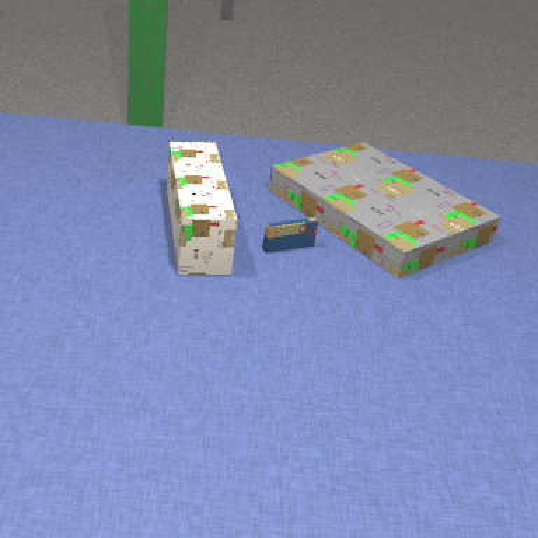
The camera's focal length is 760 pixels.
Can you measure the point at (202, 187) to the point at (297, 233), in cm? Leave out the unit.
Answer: 10.4
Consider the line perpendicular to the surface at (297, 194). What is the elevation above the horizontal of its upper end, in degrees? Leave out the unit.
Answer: 0
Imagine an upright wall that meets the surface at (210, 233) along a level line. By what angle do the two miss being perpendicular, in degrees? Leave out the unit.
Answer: 90
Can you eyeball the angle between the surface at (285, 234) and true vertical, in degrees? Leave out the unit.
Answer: 0
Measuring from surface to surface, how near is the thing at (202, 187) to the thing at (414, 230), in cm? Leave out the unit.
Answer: 6.5
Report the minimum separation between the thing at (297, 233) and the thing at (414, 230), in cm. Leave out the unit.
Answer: 3.1
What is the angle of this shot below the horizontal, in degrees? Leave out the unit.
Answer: 33
